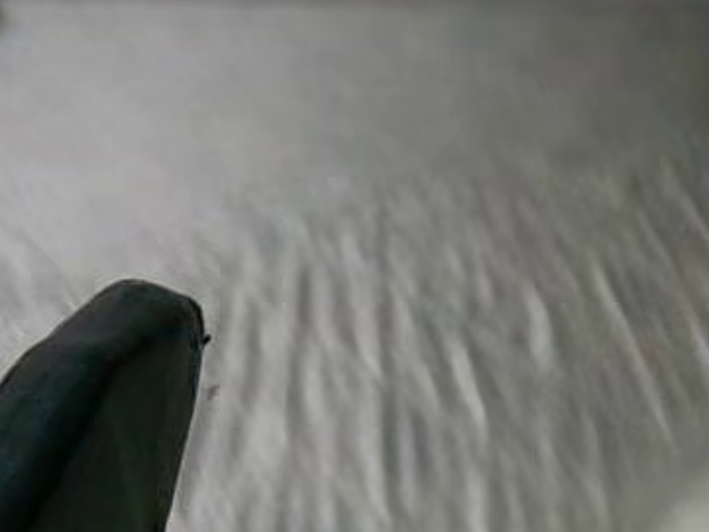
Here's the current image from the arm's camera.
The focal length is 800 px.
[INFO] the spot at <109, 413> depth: 7.4 cm
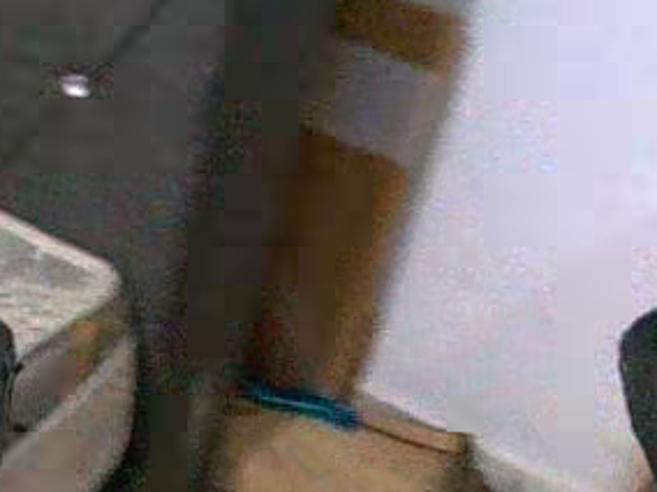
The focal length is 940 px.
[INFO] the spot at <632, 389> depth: 10.6 cm
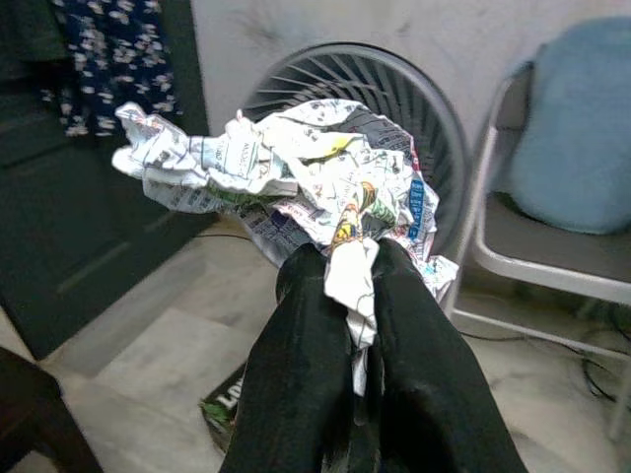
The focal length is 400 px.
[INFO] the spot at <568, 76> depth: 84.6 cm
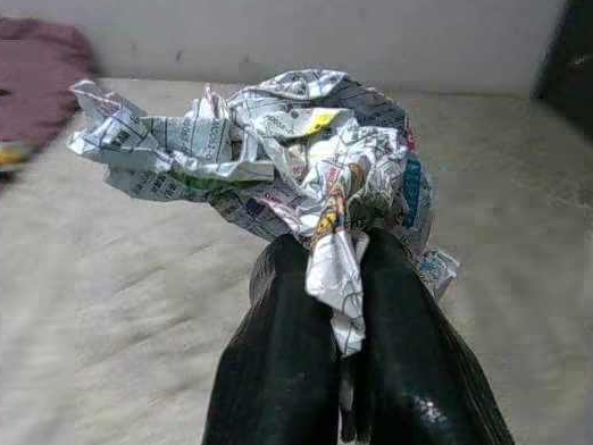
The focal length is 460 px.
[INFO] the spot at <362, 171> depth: 9.7 cm
